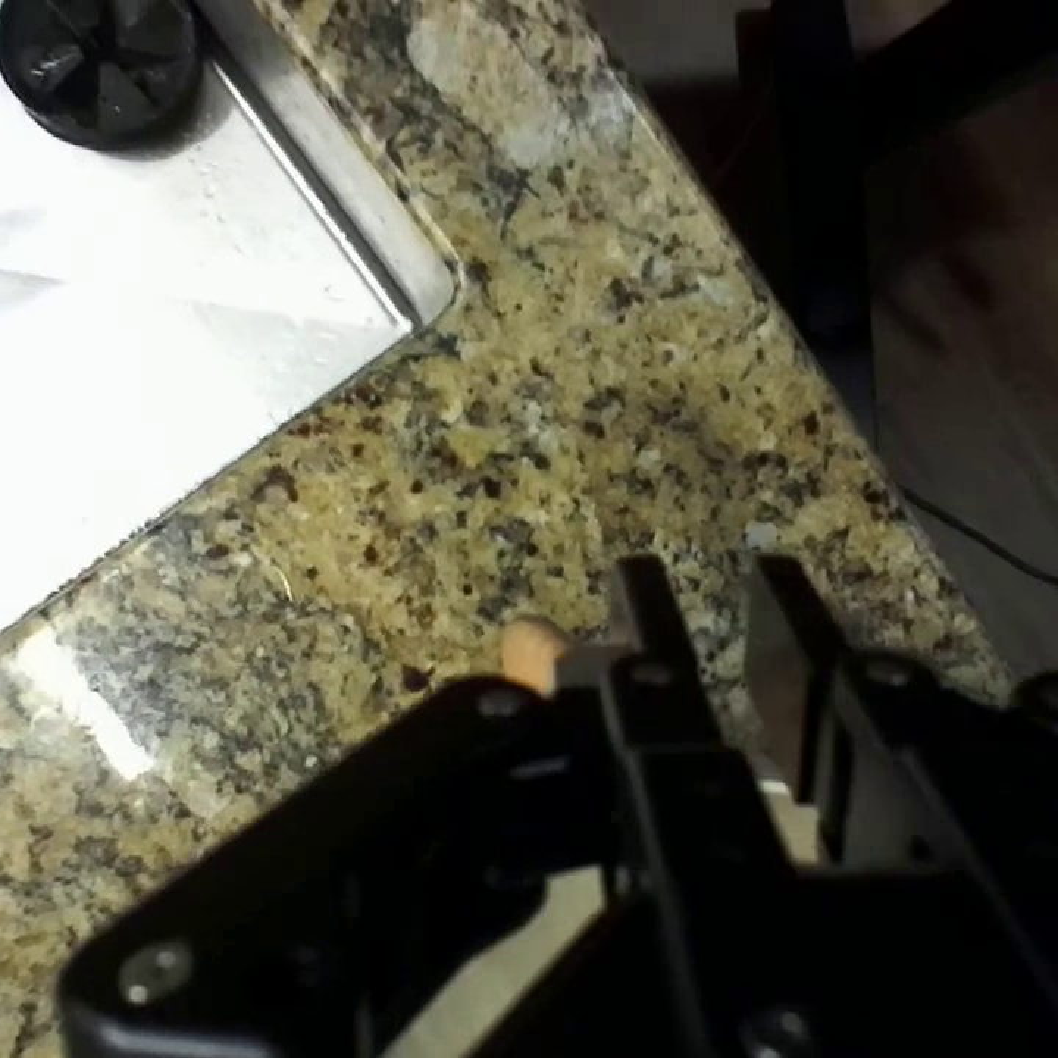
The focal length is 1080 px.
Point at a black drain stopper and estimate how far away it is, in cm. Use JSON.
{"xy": [102, 56], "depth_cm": 46.5}
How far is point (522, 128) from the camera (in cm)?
37.0
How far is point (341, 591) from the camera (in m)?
0.38
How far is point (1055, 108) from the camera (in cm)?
132.7
